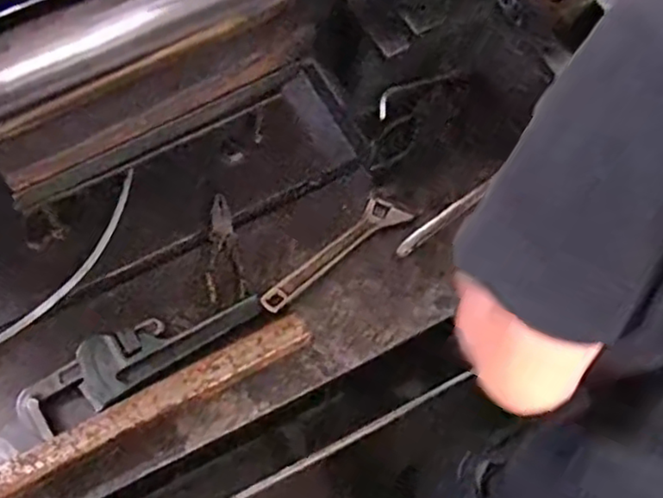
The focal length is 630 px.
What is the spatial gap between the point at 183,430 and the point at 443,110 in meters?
0.59

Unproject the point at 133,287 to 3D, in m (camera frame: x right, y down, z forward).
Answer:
(-0.304, 0.060, 0.928)

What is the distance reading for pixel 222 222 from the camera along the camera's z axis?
96.9cm

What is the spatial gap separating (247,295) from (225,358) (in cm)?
12.2

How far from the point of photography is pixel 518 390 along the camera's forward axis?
0.56 metres

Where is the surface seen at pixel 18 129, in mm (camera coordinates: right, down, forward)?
(-393, -148, 763)

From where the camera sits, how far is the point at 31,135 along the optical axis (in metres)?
0.78

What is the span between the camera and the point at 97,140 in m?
0.81

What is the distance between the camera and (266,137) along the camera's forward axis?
1.04m

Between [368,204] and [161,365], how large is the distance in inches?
15.76

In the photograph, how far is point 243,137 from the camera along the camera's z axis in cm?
103.9

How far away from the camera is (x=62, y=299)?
2.998ft

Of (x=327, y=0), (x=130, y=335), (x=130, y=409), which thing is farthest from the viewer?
(x=327, y=0)

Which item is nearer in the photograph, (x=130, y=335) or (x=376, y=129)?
(x=130, y=335)

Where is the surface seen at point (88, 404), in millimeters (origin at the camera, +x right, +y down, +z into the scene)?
(-344, 219, 830)

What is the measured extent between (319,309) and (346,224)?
0.15m

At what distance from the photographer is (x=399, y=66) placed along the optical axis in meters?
0.98

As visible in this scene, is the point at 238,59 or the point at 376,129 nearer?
the point at 238,59

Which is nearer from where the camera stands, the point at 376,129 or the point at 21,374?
the point at 21,374

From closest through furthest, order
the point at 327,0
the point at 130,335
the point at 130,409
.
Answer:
the point at 130,409 → the point at 130,335 → the point at 327,0

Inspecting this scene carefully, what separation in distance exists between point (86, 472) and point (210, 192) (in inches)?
19.28

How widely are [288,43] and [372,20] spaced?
0.11 metres

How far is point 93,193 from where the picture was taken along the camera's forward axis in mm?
979
